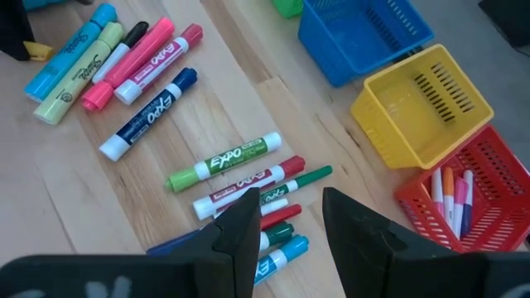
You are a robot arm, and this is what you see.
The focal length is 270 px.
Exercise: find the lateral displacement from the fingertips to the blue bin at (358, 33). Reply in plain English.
Estimate: 0.121 m right.

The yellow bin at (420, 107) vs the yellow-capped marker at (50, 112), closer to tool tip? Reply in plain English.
Should be the yellow-capped marker.

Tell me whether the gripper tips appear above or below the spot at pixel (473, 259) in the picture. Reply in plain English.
The gripper tips appear above the spot at pixel (473, 259) in the picture.

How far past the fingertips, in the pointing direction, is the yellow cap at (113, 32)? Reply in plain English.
Around 0.200 m forward.

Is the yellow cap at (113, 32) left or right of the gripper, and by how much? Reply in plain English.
Just about 0.167 m left.

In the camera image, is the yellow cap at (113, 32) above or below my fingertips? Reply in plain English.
In the camera image, the yellow cap at (113, 32) is above the fingertips.

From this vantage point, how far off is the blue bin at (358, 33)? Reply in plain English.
About 0.386 m.

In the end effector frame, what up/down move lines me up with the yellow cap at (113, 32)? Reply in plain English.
About 0.072 m up.

